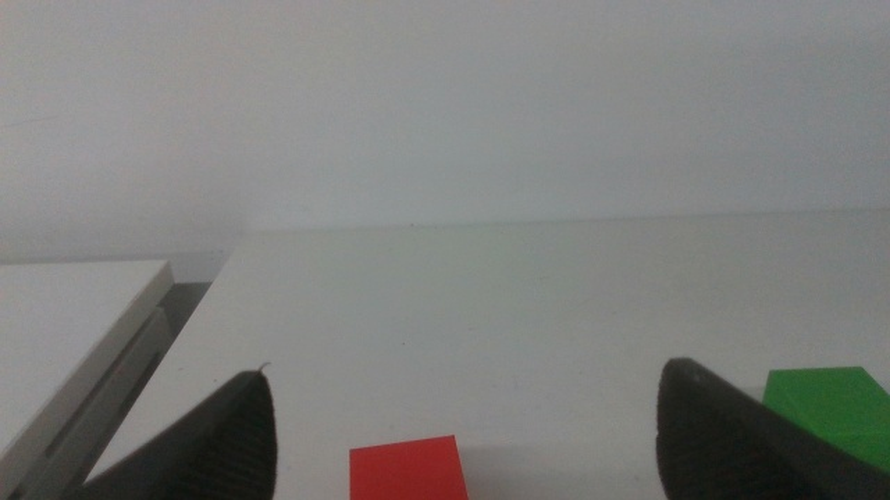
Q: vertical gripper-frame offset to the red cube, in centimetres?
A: Down: 12.2 cm
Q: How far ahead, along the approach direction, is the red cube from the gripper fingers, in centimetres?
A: 12.3 cm
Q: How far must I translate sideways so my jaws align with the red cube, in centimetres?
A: Left: 2.2 cm
